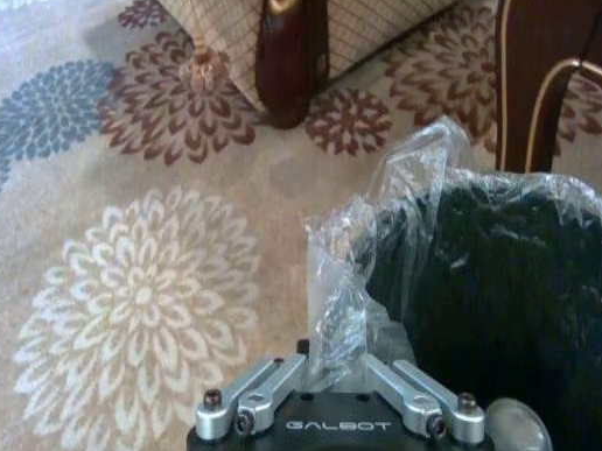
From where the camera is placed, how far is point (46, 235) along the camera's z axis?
0.829 metres

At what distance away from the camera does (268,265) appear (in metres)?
0.733

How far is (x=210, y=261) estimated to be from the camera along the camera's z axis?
75.4 cm

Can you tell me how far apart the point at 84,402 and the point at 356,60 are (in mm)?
831

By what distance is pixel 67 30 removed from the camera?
1.340 meters

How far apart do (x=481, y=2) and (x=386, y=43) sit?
0.390m

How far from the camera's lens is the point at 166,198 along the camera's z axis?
33.87 inches

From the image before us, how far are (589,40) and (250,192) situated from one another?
0.619 metres

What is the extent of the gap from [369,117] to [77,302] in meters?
0.712

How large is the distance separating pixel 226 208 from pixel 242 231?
68 mm

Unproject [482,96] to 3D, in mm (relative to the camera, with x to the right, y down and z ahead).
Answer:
(467, -251, 969)

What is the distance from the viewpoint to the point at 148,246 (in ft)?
2.587

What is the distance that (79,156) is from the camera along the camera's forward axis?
965 mm

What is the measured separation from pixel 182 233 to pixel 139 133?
0.327m

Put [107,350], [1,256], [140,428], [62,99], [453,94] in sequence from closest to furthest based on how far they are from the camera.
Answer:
[140,428]
[107,350]
[1,256]
[453,94]
[62,99]

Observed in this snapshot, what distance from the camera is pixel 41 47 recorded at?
4.239 ft

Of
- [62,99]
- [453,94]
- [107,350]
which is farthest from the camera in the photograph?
[62,99]

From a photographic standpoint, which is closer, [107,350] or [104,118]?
[107,350]

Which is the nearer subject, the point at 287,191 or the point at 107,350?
the point at 107,350

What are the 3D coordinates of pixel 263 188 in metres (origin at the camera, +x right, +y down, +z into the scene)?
(-0.085, -0.063, 0.850)

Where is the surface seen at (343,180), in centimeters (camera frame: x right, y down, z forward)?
(9.3, -7.6, 83.7)

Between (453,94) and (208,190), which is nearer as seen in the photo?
(208,190)

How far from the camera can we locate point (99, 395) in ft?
2.055
